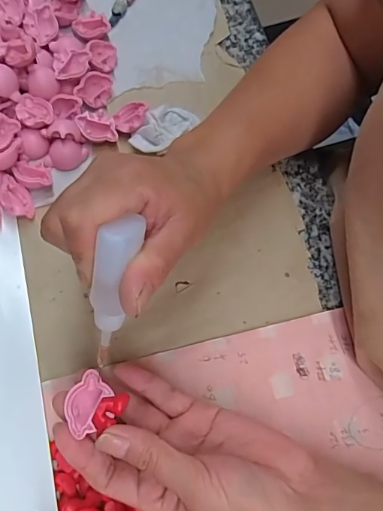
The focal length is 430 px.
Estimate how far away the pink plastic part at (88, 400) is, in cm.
25.6
